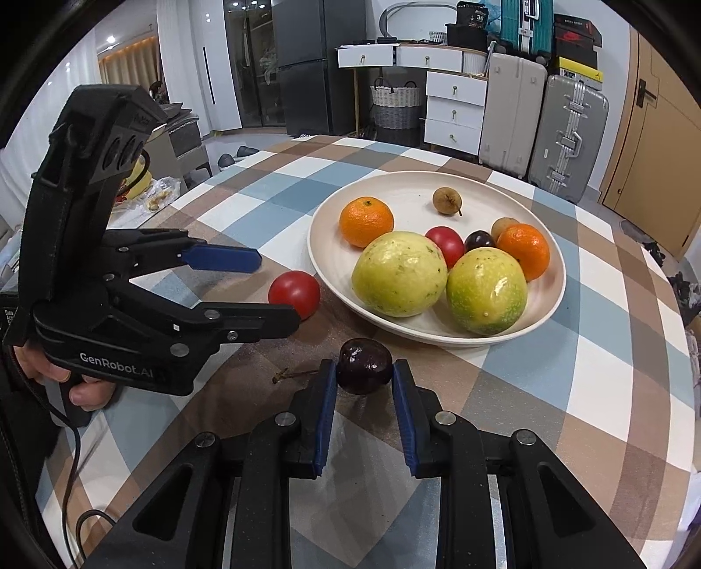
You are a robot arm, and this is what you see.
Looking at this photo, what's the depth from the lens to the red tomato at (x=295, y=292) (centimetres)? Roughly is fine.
17
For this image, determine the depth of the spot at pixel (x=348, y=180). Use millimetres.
334
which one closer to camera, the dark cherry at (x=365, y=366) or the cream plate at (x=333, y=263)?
dark cherry
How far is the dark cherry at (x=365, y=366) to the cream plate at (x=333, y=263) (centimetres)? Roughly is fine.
11
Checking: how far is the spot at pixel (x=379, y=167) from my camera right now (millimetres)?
360
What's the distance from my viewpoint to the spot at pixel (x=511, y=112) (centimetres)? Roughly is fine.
110
